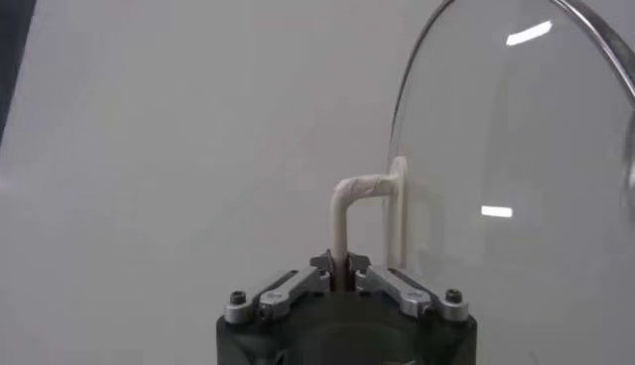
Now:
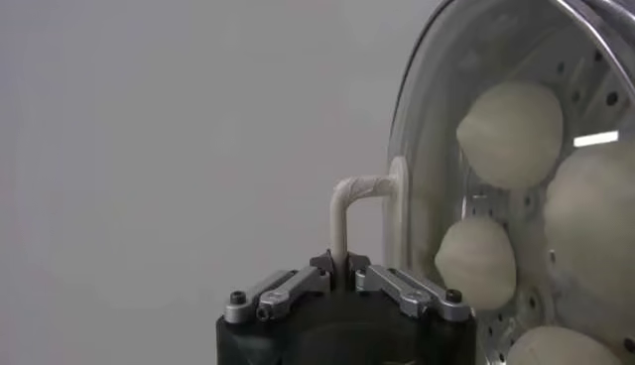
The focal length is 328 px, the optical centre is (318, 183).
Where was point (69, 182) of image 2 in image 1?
[298, 27]
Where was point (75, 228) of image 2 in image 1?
[294, 66]
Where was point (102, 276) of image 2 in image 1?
[305, 109]
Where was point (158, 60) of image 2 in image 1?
out of view
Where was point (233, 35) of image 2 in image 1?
out of view
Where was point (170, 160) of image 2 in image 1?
[386, 23]
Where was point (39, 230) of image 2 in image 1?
[266, 61]
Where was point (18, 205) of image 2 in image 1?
[256, 39]
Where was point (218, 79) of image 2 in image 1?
out of view
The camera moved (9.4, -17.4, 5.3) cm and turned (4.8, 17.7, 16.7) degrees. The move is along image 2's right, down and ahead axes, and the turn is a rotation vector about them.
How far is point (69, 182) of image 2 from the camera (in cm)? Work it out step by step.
Match in image 1: (298, 27)
Lens distortion: small
Without the rotation = (298, 27) rotated by (-4.8, -17.7, -16.7) degrees = (151, 75)
Shift in y = 75 - 182 = -107 px
Pixels from centre = 75 - 183 = -108 px
Depth = (focal length · move down - pixels from centre · move ahead) / shift = (328 · (-17.4) - (-108) · 5.3) / (-107) = (-5707.2 - (-572.4)) / (-107) = -5134.8 / (-107) = 48.0 cm
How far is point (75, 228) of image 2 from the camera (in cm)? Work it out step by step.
Match in image 1: (294, 66)
Lens distortion: small
Without the rotation = (294, 66) rotated by (-4.8, -17.7, -16.7) degrees = (158, 115)
Shift in y = 115 - 228 = -113 px
Pixels from centre = 115 - 183 = -68 px
Depth = (focal length · move down - pixels from centre · move ahead) / shift = (328 · (-17.4) - (-68) · 5.3) / (-113) = (-5707.2 - (-360.4)) / (-113) = -5346.8 / (-113) = 47.3 cm
